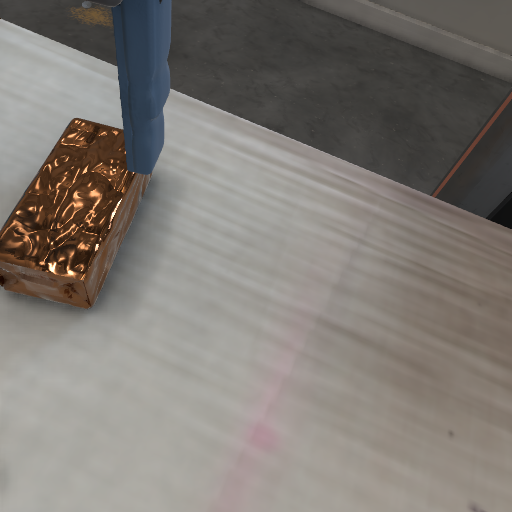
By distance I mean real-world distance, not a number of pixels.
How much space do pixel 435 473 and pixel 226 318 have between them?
131 millimetres

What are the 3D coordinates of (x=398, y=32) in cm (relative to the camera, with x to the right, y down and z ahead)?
(63.7, -100.0, 193.4)

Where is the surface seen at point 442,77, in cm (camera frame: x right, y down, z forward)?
(79.5, -76.1, 184.3)

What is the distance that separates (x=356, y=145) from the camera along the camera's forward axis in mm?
1497

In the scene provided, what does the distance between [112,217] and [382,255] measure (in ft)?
0.56

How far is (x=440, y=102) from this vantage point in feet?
5.69

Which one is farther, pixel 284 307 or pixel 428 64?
pixel 428 64

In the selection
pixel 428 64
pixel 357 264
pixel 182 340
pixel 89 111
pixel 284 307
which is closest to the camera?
pixel 182 340

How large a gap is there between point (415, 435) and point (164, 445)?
12.7 cm

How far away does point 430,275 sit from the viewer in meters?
0.28

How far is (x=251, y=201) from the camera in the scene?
0.953ft

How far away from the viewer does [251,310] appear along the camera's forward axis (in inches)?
9.67

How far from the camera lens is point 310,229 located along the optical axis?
28.6cm

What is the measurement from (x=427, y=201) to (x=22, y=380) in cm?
28.3

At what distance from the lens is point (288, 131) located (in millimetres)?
1474

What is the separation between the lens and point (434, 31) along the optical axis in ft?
6.16

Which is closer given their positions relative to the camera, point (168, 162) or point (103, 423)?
point (103, 423)

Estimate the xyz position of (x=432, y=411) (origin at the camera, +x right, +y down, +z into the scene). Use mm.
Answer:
(95, 83, 232)

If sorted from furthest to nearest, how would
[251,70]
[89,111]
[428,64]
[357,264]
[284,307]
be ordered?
[428,64] → [251,70] → [89,111] → [357,264] → [284,307]

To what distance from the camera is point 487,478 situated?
8.56 inches

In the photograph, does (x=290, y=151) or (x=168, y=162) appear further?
(x=290, y=151)

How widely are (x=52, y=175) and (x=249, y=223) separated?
0.386 feet

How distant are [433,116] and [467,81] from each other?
36.0cm
